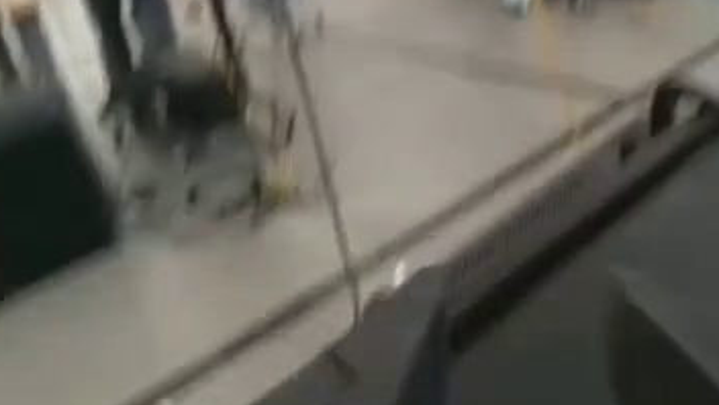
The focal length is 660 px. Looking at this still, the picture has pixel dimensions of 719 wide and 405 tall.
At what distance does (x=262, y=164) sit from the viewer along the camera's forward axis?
313.5cm

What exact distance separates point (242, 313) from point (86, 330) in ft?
1.650

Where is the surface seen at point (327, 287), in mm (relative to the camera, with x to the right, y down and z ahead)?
(-94, 275, 2206)

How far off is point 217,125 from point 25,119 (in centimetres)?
90.7

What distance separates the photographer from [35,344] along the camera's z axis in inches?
88.28

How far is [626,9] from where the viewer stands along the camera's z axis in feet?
14.669

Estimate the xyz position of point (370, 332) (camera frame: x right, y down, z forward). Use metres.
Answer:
(0.002, 0.016, 0.082)

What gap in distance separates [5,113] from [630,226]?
7.591 feet

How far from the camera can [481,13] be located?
4.961 metres

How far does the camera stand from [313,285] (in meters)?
2.229

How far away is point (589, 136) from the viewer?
9.464 ft

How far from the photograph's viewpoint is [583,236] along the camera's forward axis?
546 mm

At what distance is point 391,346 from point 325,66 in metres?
4.419

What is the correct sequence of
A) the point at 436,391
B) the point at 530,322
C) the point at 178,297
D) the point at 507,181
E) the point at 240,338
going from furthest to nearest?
the point at 507,181
the point at 178,297
the point at 240,338
the point at 530,322
the point at 436,391

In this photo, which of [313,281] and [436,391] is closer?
[436,391]

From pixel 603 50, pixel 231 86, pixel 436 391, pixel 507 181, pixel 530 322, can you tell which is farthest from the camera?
pixel 603 50

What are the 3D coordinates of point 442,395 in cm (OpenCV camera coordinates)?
(1.2, 2.8, 9.5)

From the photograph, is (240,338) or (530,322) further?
(240,338)

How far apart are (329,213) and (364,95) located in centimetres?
136.2

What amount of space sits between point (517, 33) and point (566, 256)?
13.569 feet

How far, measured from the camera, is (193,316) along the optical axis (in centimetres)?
221.3

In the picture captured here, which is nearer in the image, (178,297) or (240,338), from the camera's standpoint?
(240,338)

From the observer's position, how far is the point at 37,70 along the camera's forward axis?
9.457ft
